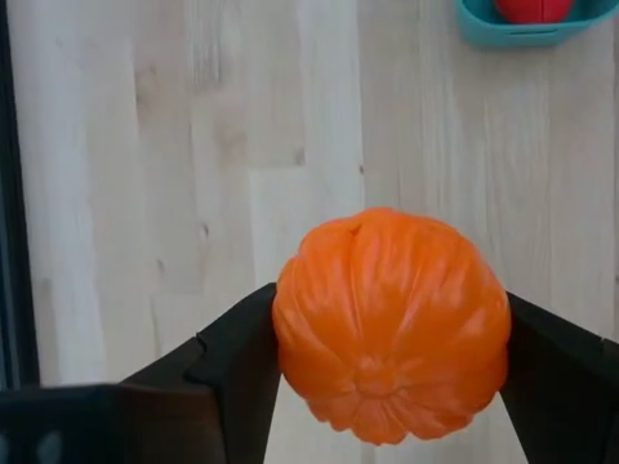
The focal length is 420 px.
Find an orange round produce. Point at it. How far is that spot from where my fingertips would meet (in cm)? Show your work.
Where the fingertips would meet: at (392, 309), depth ≈ 11.0 cm
Orange round produce: at (388, 328), depth ≈ 7.2 cm
Forward = object depth − fingertip depth = 7.2 − 11.0 = -3.8 cm
Right of the fingertips ≈ -0.4 cm
Down from the fingertips ≈ -0.3 cm
Distance = √(forward² + right² + down²) = √((-3.8)² + (-0.4)² + (-0.3)²) = 3.8 cm
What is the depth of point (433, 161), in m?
0.319
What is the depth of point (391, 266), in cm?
7.7
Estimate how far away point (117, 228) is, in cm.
34.9
